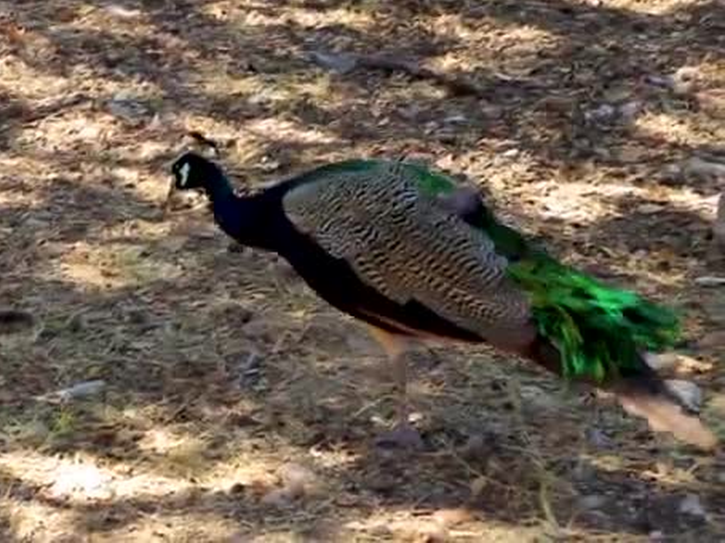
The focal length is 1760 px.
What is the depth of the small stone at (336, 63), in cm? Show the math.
Endpoints: (311, 60), (358, 64)
Real span ≈ 15.4 cm
Span in pixels = sqrt((358 - 311)^2 + (64 - 60)^2) = 47 px
Depth = focal length * real span / span in pixels = 1760 * 15.4 / 47 = 576.7 cm
